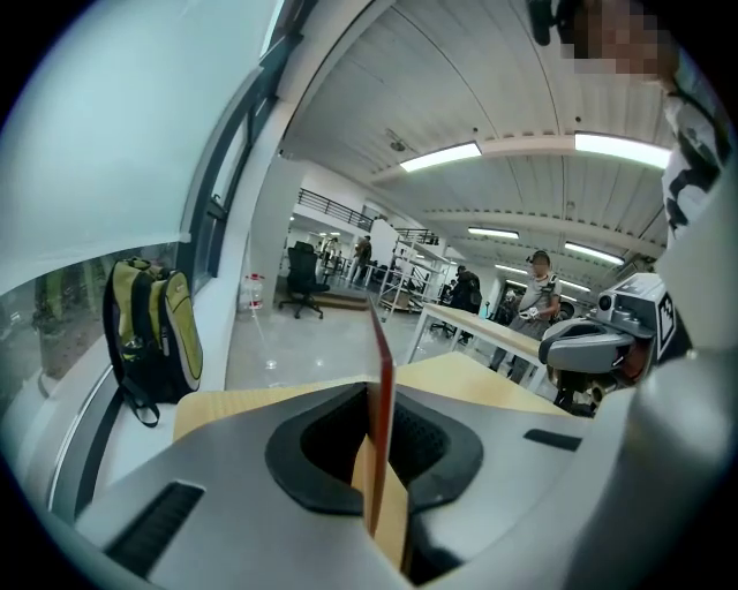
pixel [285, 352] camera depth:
141 centimeters.
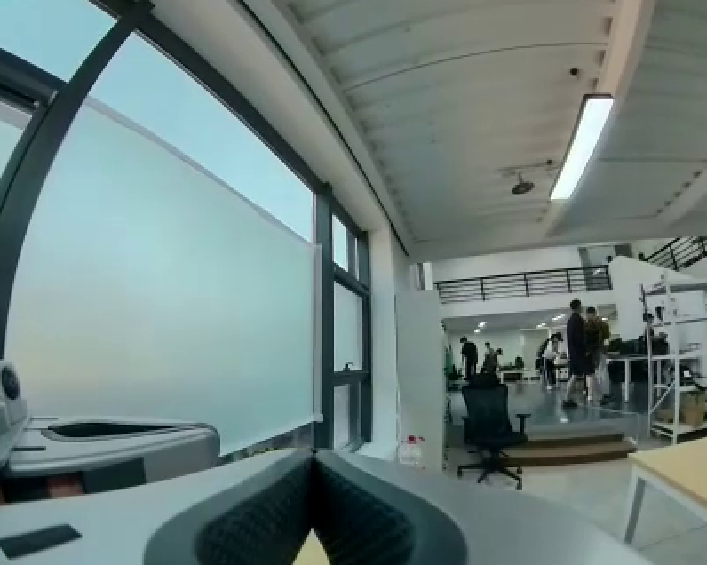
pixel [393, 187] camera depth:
268 centimeters.
